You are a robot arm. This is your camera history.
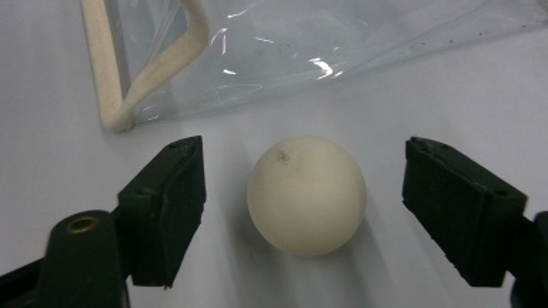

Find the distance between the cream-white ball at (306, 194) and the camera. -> 88mm
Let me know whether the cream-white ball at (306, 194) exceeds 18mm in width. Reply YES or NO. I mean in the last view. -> YES
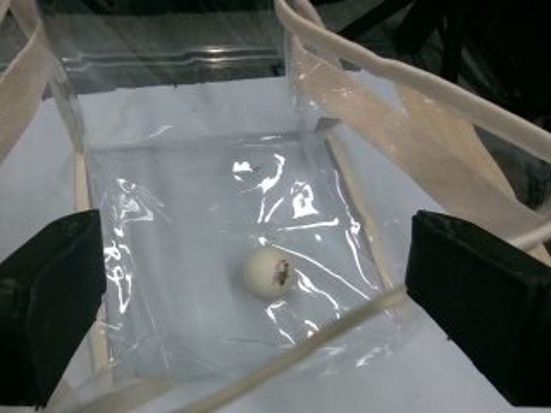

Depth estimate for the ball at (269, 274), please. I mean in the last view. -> 309mm
